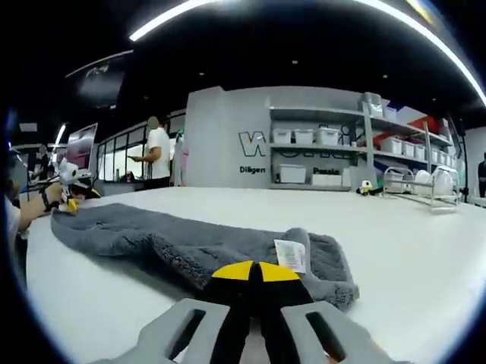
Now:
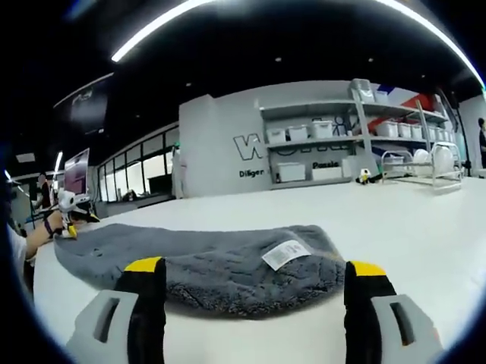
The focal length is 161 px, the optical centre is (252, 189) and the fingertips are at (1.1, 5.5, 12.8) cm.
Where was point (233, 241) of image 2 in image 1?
[241, 238]
